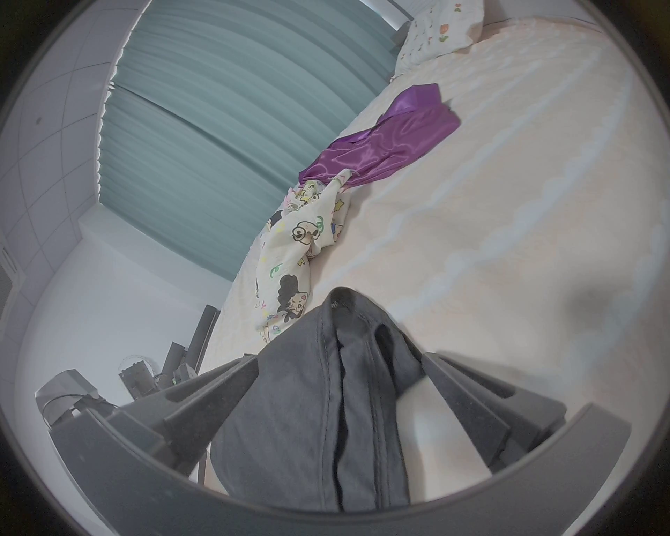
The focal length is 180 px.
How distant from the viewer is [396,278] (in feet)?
0.460

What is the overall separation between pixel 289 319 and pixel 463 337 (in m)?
0.196

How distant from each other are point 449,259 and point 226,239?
7.475 feet

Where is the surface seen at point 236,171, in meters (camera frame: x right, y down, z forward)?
(-0.881, -0.869, 1.377)

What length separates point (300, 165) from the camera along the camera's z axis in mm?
1401

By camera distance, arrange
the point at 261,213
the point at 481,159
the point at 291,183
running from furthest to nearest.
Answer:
the point at 261,213 > the point at 291,183 > the point at 481,159

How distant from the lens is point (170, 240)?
1.881 meters

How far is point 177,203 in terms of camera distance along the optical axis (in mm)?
1535

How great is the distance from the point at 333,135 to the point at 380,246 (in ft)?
4.832

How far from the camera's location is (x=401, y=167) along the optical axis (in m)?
0.212

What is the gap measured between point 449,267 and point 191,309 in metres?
2.728

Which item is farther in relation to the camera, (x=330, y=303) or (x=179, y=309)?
(x=179, y=309)

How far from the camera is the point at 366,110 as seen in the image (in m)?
0.733

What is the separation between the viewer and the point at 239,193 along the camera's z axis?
5.023 feet

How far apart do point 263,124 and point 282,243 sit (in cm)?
150.5

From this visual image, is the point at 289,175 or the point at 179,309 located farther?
the point at 179,309

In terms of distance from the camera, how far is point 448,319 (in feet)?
0.307

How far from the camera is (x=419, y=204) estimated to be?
0.157m

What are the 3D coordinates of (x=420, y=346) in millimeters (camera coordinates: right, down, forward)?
(52, 47, 99)

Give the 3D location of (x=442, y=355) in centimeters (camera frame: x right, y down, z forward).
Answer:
(5.9, 4.8, 8.5)

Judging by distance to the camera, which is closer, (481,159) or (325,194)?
(481,159)

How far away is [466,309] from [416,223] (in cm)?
8.9

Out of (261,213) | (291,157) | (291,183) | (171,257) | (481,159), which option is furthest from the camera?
(171,257)
